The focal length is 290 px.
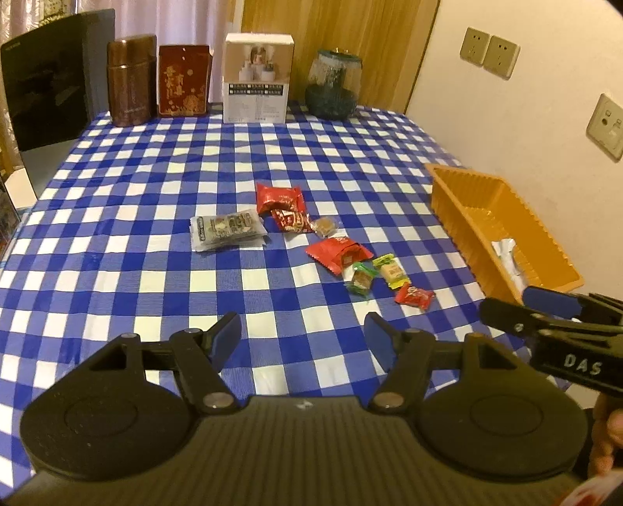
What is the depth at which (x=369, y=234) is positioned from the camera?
380 millimetres

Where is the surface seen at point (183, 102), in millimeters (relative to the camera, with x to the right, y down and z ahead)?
(-255, -305, 530)

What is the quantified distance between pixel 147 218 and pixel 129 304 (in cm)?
13.1

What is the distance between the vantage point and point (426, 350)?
82mm

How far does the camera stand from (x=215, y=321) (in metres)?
0.260

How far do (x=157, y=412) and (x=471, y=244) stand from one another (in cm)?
39.2

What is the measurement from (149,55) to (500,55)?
2.448 feet

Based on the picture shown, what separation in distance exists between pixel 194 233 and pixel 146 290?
0.086 meters

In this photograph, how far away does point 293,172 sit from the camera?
458 mm

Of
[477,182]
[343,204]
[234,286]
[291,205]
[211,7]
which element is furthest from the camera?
[211,7]

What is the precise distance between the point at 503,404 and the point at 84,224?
42.8 cm

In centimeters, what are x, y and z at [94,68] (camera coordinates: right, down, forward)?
(-59.6, -50.7, 54.7)

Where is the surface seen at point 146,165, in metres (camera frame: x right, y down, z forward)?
(-0.256, -0.131, 0.415)

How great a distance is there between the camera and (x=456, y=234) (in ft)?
1.248

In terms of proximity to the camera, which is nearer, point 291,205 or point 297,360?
point 297,360

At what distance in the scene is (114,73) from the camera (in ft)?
1.366

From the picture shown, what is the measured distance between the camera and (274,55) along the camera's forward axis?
1.548ft

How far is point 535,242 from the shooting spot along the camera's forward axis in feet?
1.259

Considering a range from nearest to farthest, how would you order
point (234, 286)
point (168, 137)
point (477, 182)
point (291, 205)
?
point (234, 286)
point (291, 205)
point (477, 182)
point (168, 137)

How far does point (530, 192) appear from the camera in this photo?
1.447 ft

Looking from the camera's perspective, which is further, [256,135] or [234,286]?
[256,135]

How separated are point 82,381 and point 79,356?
216 mm

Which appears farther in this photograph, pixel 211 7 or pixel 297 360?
pixel 211 7
